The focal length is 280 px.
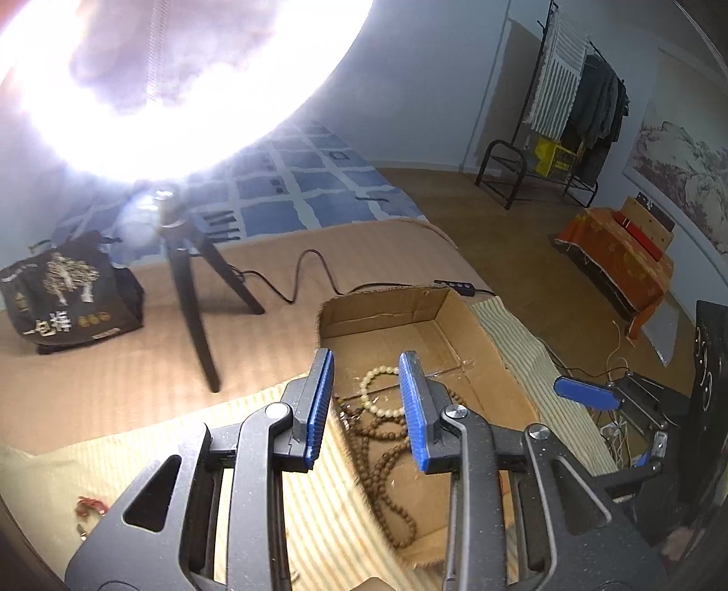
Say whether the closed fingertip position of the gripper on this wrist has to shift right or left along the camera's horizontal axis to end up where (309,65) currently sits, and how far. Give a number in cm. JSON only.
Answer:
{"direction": "left", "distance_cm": 3.0}

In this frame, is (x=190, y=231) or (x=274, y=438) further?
(x=190, y=231)

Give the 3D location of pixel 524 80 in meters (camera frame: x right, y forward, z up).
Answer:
(1.205, 1.418, 1.555)

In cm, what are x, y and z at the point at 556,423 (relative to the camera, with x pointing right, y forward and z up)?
(25.1, 27.1, -17.8)

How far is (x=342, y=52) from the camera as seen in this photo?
0.116 metres

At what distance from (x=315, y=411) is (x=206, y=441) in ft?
0.117

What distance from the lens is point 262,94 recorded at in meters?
0.125

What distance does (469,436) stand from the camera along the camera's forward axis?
6.5 centimetres

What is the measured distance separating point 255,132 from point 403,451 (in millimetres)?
287

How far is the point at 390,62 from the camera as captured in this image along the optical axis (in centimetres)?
115.8

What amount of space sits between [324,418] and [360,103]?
160.3 centimetres

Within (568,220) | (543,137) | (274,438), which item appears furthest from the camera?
(568,220)

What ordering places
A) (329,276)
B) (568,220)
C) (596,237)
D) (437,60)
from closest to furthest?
1. (329,276)
2. (596,237)
3. (437,60)
4. (568,220)

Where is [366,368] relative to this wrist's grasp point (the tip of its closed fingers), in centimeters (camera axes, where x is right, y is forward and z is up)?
(0.2, 16.4, -5.3)

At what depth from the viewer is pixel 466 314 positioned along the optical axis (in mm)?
306

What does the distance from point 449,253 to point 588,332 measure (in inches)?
35.39

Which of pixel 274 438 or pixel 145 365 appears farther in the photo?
pixel 145 365

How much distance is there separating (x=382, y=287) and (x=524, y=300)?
811mm

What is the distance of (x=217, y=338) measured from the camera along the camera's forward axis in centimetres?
30.0

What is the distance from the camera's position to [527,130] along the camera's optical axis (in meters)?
1.735

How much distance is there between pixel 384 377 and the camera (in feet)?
0.946

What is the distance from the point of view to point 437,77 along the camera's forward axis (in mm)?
1300

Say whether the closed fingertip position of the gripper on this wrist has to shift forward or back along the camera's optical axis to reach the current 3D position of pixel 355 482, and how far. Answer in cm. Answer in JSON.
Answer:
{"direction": "forward", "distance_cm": 3.2}

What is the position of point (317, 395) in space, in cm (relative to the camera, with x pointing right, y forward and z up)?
(-1.6, 8.9, -3.7)

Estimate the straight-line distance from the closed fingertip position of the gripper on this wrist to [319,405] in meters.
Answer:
0.047

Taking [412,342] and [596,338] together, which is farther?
[596,338]

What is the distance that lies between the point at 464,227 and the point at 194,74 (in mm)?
1317
